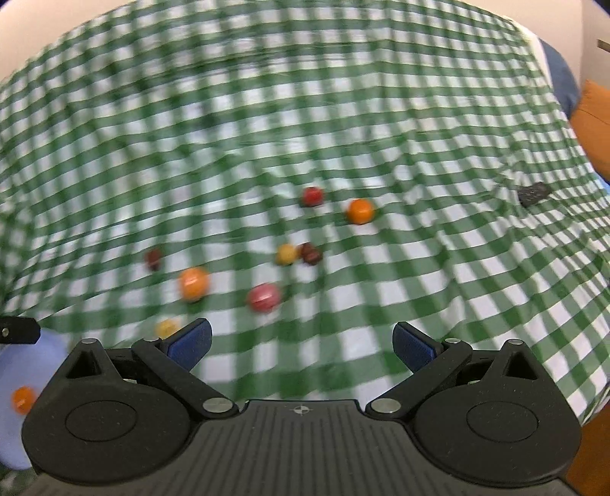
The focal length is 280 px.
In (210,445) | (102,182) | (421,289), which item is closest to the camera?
(210,445)

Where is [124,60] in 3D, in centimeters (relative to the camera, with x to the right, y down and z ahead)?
(-35.7, -39.0, 38.5)

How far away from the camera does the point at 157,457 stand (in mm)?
36

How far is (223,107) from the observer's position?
488mm

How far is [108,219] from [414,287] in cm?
54.2

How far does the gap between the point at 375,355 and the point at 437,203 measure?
0.301m

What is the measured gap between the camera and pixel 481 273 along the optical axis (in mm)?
329

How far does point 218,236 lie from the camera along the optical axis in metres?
0.402

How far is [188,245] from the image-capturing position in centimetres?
39.3

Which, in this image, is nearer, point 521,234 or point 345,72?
point 521,234

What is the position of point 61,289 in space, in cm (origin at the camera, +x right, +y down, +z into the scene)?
(-38.5, 5.5, 33.2)

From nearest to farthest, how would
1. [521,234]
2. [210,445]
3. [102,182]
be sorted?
[210,445] → [521,234] → [102,182]

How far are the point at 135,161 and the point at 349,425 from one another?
0.574m

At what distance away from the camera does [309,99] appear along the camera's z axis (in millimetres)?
511

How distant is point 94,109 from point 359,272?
0.589 meters

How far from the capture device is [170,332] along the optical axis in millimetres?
277

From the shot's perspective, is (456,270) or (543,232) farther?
(543,232)

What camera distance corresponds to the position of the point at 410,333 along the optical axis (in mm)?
116

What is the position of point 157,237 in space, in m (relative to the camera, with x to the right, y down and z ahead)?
(-0.233, -0.028, 0.413)

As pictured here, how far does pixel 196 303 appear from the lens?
0.320 m

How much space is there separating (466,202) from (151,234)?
53.4 centimetres

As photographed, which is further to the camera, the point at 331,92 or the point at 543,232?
the point at 331,92

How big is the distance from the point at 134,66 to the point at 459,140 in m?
0.691
